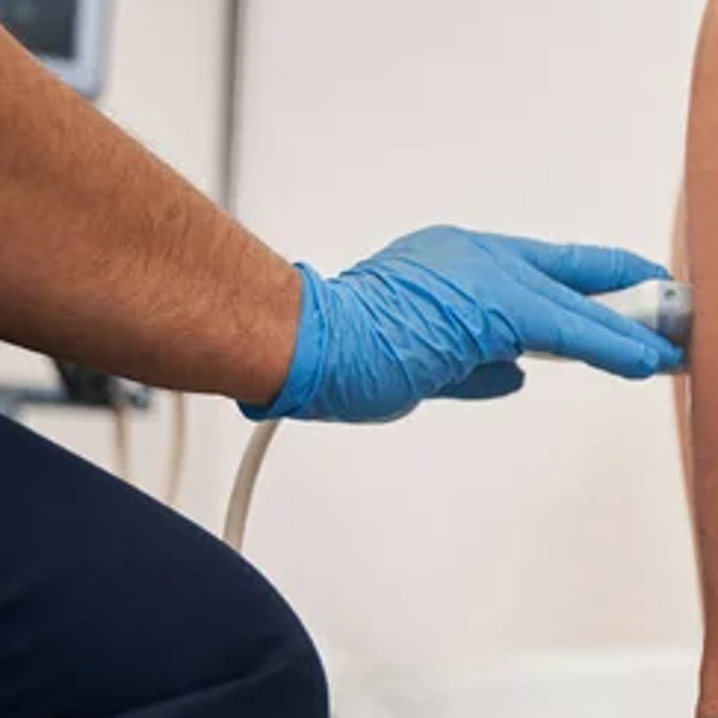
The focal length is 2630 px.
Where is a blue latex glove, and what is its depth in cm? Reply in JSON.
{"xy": [456, 323], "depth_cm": 120.2}
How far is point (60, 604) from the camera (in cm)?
100.1
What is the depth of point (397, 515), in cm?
240.5
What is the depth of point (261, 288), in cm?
111.6
